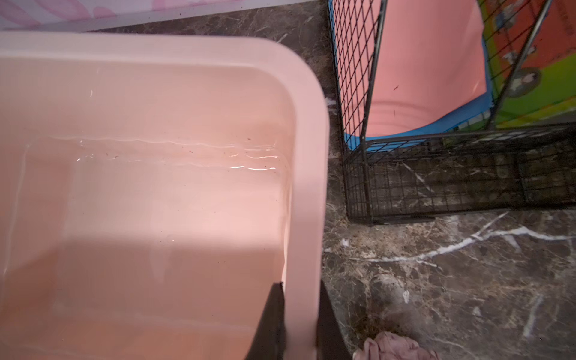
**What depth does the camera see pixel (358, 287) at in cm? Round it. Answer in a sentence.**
It's about 21 centimetres away.

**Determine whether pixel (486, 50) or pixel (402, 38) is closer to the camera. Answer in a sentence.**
Pixel (486, 50) is closer.

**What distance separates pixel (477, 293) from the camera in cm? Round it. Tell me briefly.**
Around 20 centimetres.

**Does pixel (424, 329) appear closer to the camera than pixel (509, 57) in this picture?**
No

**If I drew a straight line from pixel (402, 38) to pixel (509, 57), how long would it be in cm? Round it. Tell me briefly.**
Looks like 9 centimetres.

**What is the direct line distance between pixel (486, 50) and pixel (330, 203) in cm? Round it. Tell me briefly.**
17 centimetres or so.

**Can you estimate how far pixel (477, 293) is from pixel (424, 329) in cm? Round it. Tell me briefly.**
Around 6 centimetres.

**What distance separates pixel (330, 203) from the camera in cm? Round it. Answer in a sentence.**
That's 23 centimetres.

